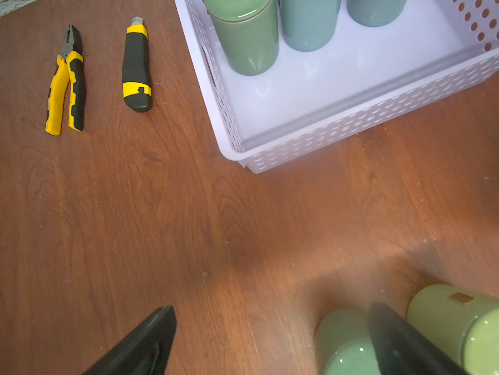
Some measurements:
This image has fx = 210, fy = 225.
Gripper-frame vertical error to the green canister at (245, 20)? Up 0.139 meters.
Relative to the TCP, is the green canister at (245, 20) off to the right? (yes/no) No.
how far till the fingertips are even with the green canister at (245, 20) ~0.216 meters.
